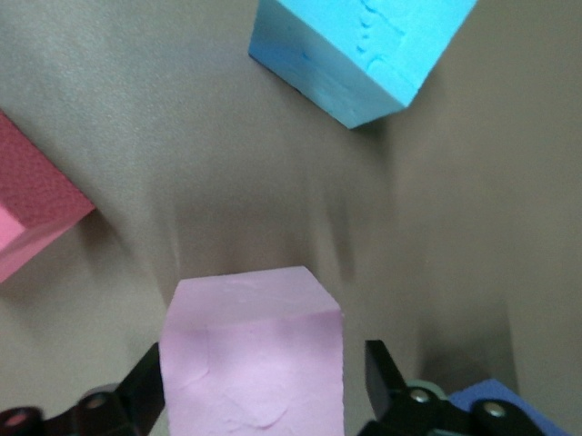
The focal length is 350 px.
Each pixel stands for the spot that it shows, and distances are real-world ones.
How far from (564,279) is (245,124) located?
0.707ft

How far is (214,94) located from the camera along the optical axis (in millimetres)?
162

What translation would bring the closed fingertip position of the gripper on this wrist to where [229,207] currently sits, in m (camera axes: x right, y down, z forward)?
(-0.020, -0.066, 0.007)

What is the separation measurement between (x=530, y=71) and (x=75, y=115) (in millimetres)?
234

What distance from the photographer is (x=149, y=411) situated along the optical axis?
12.5 cm

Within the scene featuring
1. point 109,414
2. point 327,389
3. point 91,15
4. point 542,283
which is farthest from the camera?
point 542,283

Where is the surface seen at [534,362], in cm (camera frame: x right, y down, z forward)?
(15.4, 9.2, 22.2)

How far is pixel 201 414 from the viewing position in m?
0.12

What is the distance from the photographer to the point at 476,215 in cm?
19.9

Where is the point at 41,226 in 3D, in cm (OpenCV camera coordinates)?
(-8.1, 0.2, 11.3)

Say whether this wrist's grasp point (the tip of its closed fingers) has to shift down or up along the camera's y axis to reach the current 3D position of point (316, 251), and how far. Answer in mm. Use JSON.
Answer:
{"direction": "up", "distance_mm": 43}

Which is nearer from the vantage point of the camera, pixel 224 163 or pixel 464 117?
pixel 224 163

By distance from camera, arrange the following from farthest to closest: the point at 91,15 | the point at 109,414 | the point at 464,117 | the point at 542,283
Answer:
the point at 542,283
the point at 464,117
the point at 91,15
the point at 109,414

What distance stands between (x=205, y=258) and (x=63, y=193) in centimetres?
6.6

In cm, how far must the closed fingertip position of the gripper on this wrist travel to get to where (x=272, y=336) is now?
5.1

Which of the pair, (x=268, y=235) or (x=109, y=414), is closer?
(x=109, y=414)

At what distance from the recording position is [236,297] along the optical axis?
13.8cm

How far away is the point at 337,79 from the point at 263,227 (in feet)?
0.26

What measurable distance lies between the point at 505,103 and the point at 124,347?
238 millimetres

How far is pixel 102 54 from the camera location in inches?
5.94

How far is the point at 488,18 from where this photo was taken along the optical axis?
0.608 feet

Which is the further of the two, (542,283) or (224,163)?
(542,283)

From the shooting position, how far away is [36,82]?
0.483 feet

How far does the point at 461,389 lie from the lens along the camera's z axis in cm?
21.3

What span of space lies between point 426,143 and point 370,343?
0.358ft

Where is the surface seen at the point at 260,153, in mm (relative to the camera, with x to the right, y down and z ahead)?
(-16, -32, 170)

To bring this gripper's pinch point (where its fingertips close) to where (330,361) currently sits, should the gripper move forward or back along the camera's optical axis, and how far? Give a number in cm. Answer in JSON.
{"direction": "back", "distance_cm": 4.4}
